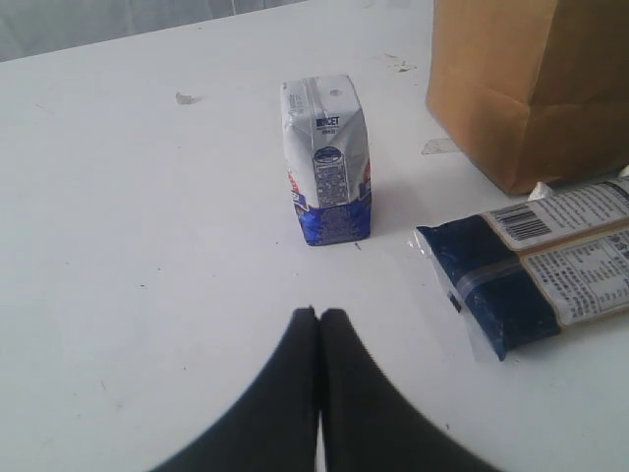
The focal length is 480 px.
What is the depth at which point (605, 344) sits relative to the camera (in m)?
0.254

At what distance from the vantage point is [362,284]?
301 millimetres

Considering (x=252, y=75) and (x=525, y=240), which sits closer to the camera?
(x=525, y=240)

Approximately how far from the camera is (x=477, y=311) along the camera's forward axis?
10.30 inches

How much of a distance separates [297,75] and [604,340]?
379 millimetres

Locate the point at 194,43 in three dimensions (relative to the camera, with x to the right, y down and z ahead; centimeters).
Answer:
(-15.0, -21.2, 60.8)

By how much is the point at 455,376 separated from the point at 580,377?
0.198ft

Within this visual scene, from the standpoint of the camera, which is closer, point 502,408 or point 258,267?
point 502,408

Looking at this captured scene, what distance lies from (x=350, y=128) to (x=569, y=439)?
185 millimetres

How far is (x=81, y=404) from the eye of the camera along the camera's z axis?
0.261m

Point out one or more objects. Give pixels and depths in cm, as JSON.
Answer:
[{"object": "small white-blue carton", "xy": [328, 163], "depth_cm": 28.3}, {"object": "long dark-blue packet", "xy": [536, 270], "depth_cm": 26.5}]

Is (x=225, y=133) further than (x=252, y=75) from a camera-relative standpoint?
No

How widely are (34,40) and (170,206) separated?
0.508m

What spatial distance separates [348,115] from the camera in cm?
26.5

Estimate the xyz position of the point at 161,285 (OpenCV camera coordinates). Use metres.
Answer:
(-0.100, 0.047, 0.317)

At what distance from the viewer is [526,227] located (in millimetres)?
290

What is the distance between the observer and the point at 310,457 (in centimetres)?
6.2

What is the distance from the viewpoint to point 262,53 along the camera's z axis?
56.6 cm
